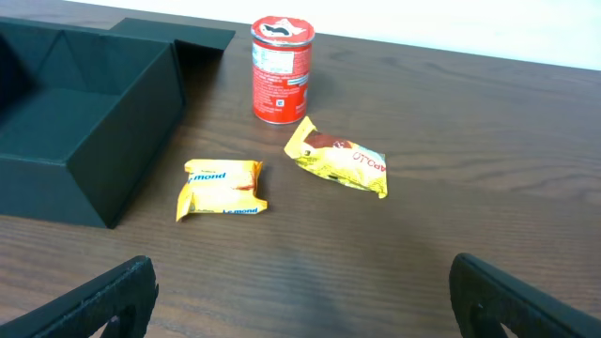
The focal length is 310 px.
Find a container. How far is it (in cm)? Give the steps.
Position in the image: (283, 34)
Endpoints: (253, 69), (309, 69)
Span in pixels = 309 - 253 = 56 px
True span ≈ 6.1 cm
Depth = focal length * true span / span in pixels = 310 * 6.1 / 56 = 33.8 cm
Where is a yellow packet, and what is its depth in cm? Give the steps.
Position in the image: (220, 188)
Endpoints: (181, 190), (256, 183)
Span in pixels = sqrt((256 - 181)^2 + (190 - 183)^2) = 75 px
True span ≈ 6.4 cm
Depth = focal length * true span / span in pixels = 310 * 6.4 / 75 = 26.5 cm
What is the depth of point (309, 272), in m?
0.24
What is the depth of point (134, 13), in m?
0.57
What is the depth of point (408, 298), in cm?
23.1
